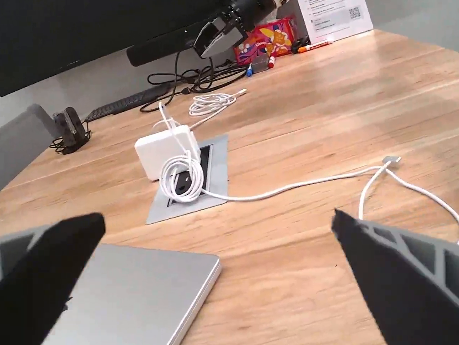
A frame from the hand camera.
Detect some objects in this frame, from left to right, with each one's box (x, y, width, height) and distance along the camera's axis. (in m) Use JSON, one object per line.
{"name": "black keyboard", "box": [85, 83, 88, 39], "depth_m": 1.311}
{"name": "white power adapter", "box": [134, 125, 66, 56], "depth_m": 0.573}
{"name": "black cable", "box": [139, 52, 109, 61], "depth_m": 1.218}
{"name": "gray table outlet panel", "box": [146, 135, 82, 90], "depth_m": 0.499}
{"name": "white cable", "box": [188, 89, 58, 41], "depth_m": 0.914}
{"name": "red snack bag", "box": [234, 16, 61, 50], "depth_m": 1.188}

